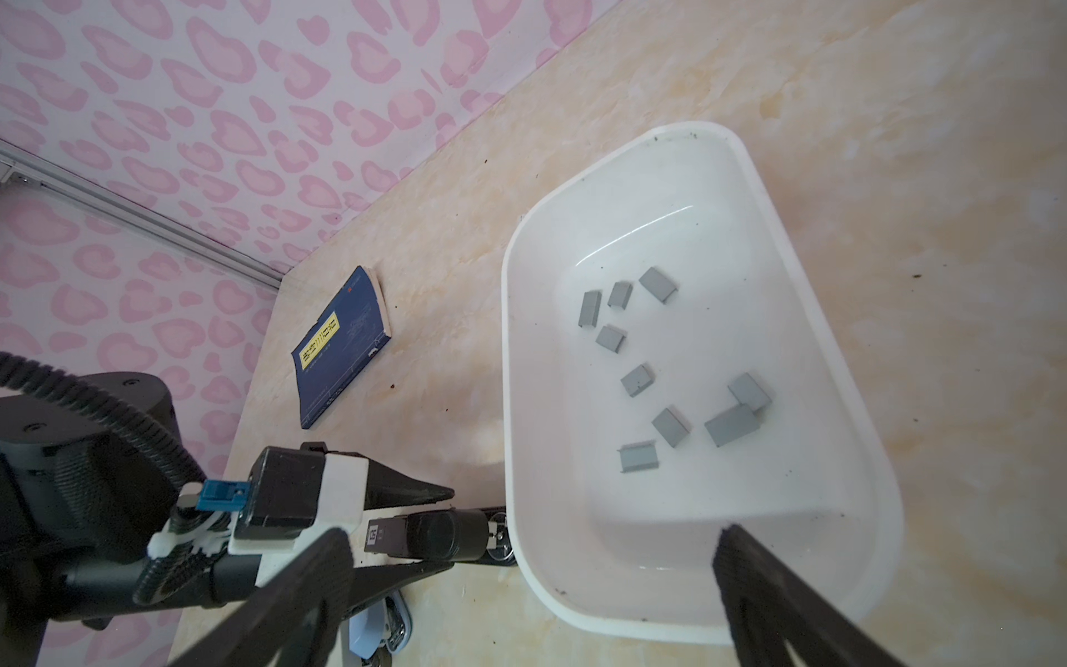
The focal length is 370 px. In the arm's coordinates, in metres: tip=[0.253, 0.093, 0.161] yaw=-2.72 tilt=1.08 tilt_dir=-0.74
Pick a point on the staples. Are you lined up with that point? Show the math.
Staples: pixel (637, 379)
Where the gripper would land if it went straight down: (694, 540)
Gap right in the picture ≈ -0.017 m
Gap up in the picture ≈ 0.089 m
Picture right, in the arm's axes = (cos(yaw), sin(yaw)) = (cos(-2.72), sin(-2.72)) = (-0.912, -0.409)
Picture up, in the arm's axes = (-sin(yaw), cos(yaw)) = (0.409, -0.912)
Move = gap right × picture right + gap up × picture up = -0.017 × (-0.912, -0.409) + 0.089 × (0.409, -0.912) = (0.052, -0.074) m
Goal = tip + move = (0.253, 0.093) + (0.052, -0.074) = (0.305, 0.019) m
Length of the move = √(0.052² + (-0.074)²) = 0.090 m
Lined up (within 0.02 m)? 0.090 ≥ 0.02, so no
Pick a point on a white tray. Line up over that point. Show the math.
White tray: pixel (510, 346)
Where the gripper would land if it went straight down: (694, 540)
Gap right in the picture ≈ -0.077 m
Gap up in the picture ≈ 0.107 m
Picture right, in the arm's axes = (cos(yaw), sin(yaw)) = (cos(-2.72), sin(-2.72)) = (-0.912, -0.409)
Picture up, in the arm's axes = (-sin(yaw), cos(yaw)) = (0.409, -0.912)
Move = gap right × picture right + gap up × picture up = -0.077 × (-0.912, -0.409) + 0.107 × (0.409, -0.912) = (0.114, -0.066) m
Goal = tip + move = (0.253, 0.093) + (0.114, -0.066) = (0.367, 0.027) m
Length of the move = √(0.114² + (-0.066)²) = 0.132 m
Already lined up (within 0.02 m)? 0.132 ≥ 0.02, so no
